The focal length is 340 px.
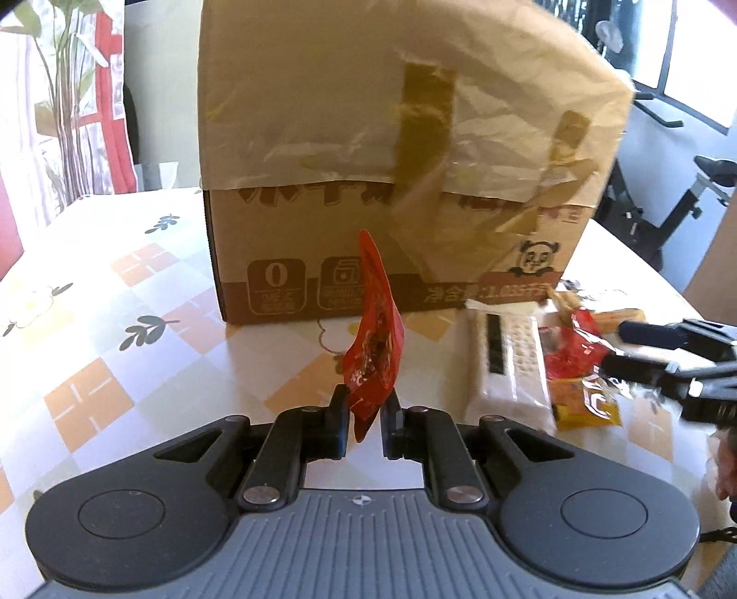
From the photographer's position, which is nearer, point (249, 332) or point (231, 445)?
point (231, 445)

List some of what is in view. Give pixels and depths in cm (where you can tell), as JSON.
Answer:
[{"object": "plant", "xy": [69, 92]}, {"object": "exercise bike", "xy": [677, 208]}, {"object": "red snack packet", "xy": [376, 337]}, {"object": "checked floral cloth", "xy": [120, 295], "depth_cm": 23.0}, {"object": "tall cardboard box", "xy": [396, 194], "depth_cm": 18.4}]

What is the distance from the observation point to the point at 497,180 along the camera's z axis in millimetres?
188

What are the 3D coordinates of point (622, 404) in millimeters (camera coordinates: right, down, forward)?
(202, 72, 204)

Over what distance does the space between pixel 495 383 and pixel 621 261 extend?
401 millimetres

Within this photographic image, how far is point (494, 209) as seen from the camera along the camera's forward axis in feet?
0.676

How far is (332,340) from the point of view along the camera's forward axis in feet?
0.744

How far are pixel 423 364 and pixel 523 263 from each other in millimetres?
118

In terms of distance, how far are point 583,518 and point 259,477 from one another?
6.7cm

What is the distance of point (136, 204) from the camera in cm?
35.6

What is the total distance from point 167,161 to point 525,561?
1.471 meters

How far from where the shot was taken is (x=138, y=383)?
0.176m

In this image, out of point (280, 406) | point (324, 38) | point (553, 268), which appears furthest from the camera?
point (553, 268)

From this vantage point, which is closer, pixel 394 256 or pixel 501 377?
pixel 501 377

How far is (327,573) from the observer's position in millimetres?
41

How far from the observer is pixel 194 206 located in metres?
0.358

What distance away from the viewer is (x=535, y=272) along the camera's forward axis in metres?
0.262

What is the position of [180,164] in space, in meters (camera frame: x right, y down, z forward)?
(-0.720, -0.583, 1.135)
